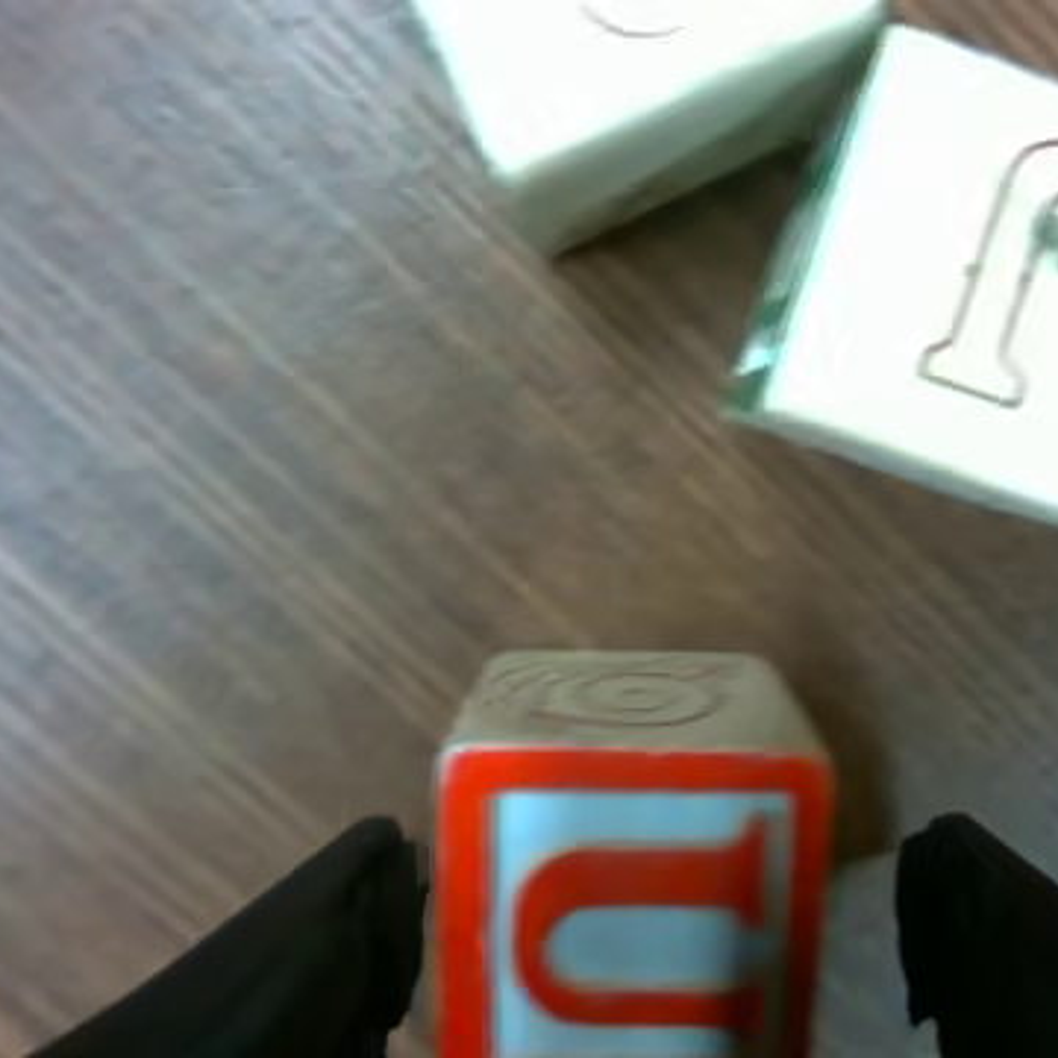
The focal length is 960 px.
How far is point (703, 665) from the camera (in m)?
0.10
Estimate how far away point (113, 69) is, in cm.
9.4
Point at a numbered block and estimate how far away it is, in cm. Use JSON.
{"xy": [633, 783], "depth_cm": 7.2}
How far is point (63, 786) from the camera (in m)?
0.10
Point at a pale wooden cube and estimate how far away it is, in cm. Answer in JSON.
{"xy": [627, 92], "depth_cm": 6.7}
